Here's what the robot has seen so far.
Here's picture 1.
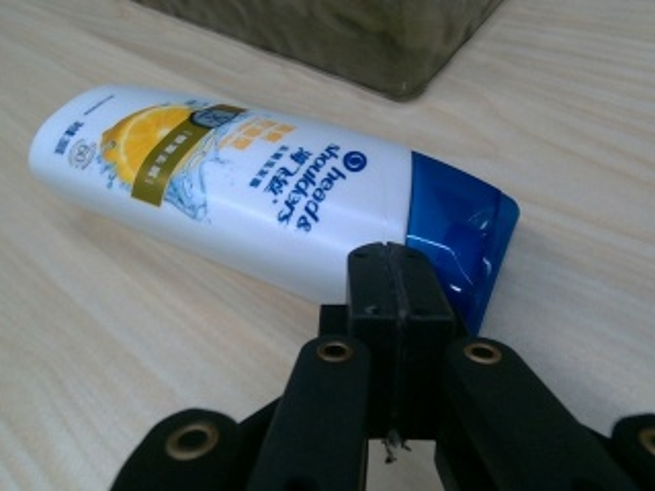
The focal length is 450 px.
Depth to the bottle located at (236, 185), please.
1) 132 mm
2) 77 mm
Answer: 1
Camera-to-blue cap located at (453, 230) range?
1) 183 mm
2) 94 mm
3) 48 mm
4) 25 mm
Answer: 2
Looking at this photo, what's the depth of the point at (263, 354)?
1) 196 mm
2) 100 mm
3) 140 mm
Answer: 3
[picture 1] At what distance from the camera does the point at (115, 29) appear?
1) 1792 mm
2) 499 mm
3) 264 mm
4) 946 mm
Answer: 3
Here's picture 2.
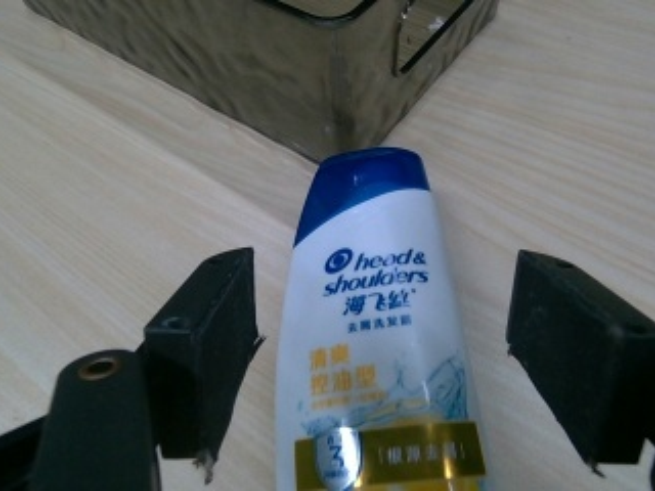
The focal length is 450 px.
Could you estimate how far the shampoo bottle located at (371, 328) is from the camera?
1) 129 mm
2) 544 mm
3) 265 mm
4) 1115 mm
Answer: 1
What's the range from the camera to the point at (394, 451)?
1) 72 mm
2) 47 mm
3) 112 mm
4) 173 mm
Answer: 3
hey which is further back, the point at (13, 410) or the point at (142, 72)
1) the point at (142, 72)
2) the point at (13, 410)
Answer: 1
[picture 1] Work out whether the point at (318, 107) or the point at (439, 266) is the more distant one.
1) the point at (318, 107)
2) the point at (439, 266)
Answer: 1
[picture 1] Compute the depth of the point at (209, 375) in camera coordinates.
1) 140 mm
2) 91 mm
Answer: 1
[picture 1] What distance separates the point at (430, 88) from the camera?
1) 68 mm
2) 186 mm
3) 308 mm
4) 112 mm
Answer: 2
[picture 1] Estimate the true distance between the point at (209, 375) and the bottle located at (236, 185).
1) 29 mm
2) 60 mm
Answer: 2
